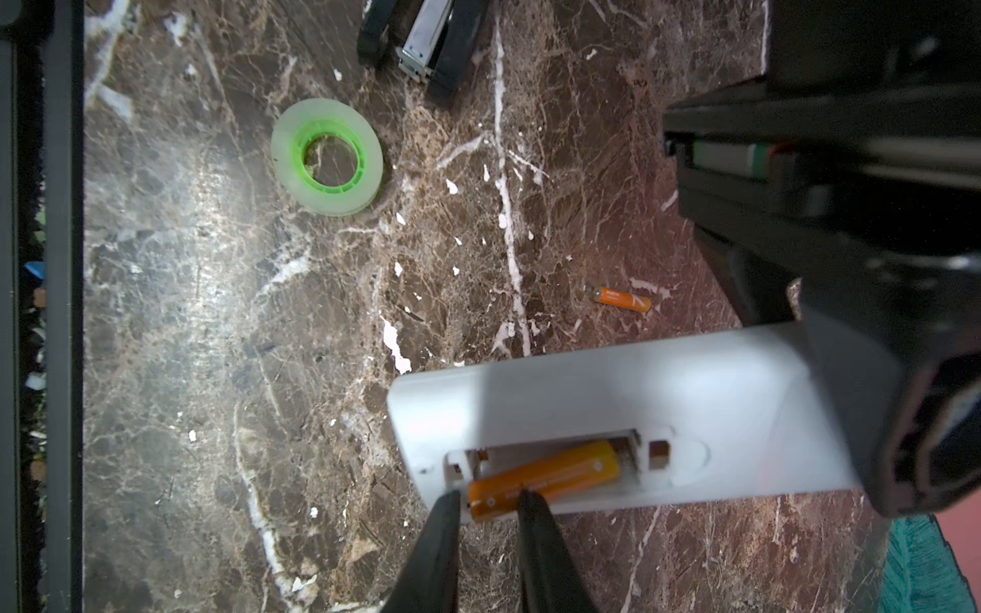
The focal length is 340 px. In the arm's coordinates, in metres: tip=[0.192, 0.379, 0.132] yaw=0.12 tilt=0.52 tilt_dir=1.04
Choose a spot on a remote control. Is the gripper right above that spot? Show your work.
Remote control: pixel (610, 392)
Going straight down, the gripper lands at: (483, 514)
Error right in the picture ≈ 0.026 m
Error up in the picture ≈ 0.034 m
Picture right, in the arm's axes = (cos(yaw), sin(yaw)) = (cos(0.12), sin(0.12)) = (0.993, 0.120)
Picture up, in the arm's axes = (-sin(yaw), cos(yaw)) = (-0.120, 0.993)
Move = error right × picture right + error up × picture up = 0.026 × (0.993, 0.120) + 0.034 × (-0.120, 0.993) = (0.022, 0.037) m
Target = tip + move = (0.192, 0.379) + (0.022, 0.037) = (0.214, 0.416) m
Distance to move = √(0.022² + 0.037²) = 0.043 m
Lined up (within 0.02 m)? 0.043 ≥ 0.02, so no
